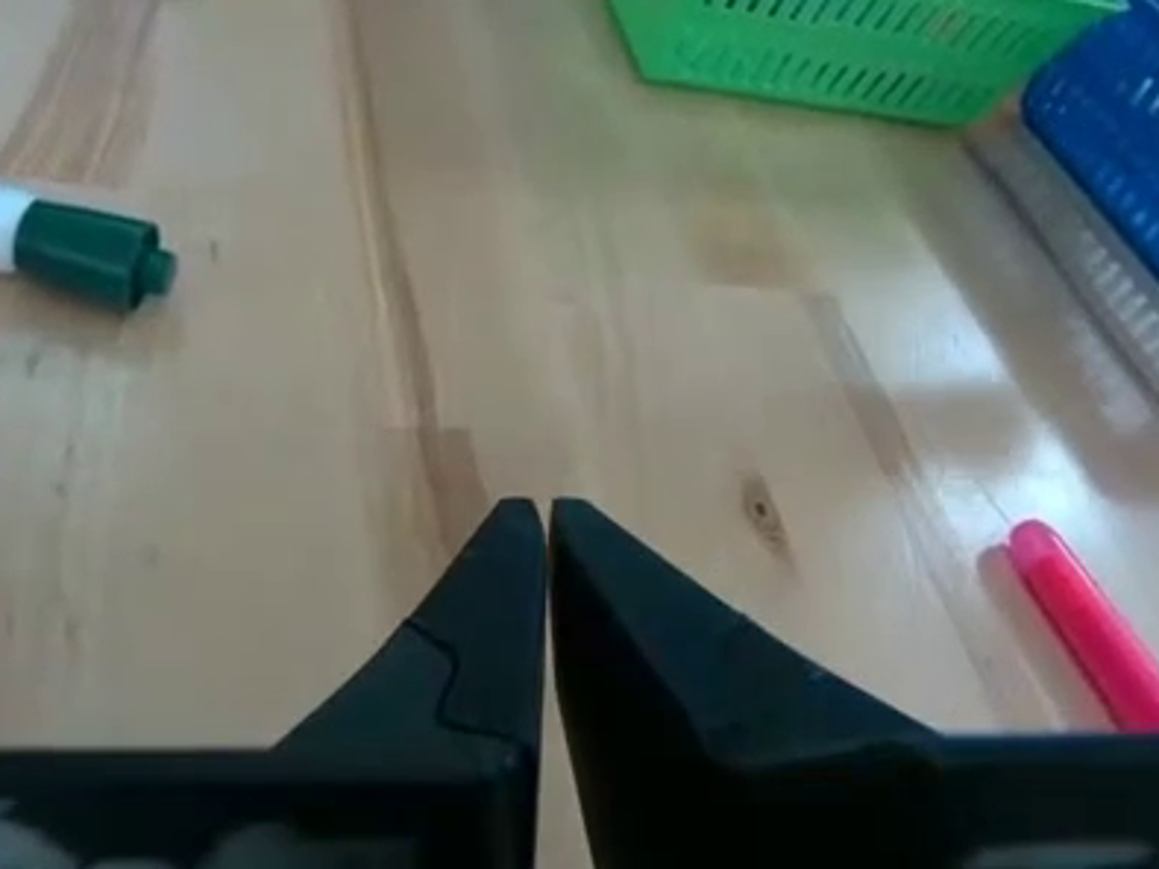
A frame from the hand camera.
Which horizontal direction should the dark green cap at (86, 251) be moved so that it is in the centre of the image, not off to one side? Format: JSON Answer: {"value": "right"}
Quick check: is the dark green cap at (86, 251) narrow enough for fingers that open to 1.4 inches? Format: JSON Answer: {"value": true}
